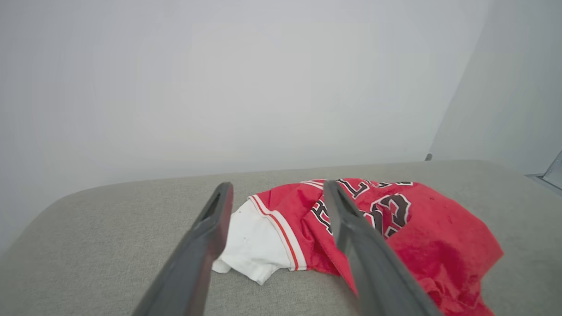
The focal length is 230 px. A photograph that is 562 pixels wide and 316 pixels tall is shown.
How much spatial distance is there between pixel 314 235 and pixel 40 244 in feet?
1.269

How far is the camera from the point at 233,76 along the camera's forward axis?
49.4 centimetres

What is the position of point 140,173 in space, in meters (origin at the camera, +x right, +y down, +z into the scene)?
(-0.342, 0.039, 0.549)

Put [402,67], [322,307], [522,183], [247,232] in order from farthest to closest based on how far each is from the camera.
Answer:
[402,67] > [522,183] > [247,232] > [322,307]

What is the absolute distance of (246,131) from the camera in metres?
0.571

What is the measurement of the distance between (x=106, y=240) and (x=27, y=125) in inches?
13.76

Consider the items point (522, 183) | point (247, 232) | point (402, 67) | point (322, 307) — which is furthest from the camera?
point (402, 67)

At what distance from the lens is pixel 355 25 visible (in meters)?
0.503

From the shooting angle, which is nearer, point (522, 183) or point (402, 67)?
point (522, 183)

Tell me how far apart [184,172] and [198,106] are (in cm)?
17.7

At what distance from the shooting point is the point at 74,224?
339 mm

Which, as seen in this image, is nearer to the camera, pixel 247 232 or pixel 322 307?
pixel 322 307

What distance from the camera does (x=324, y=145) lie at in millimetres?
658

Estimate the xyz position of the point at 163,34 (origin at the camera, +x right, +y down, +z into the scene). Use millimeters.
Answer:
(-220, -233, 417)

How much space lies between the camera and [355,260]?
70 millimetres

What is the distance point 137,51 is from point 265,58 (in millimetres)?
251

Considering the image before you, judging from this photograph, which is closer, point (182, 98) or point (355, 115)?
point (182, 98)

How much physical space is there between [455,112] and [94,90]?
3.267 feet

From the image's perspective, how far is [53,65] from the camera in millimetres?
395

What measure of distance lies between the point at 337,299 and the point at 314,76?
45.9 centimetres

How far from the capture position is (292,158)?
2.127 feet

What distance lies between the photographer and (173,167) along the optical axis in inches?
22.22

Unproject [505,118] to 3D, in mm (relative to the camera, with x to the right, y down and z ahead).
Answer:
(828, -144, 806)
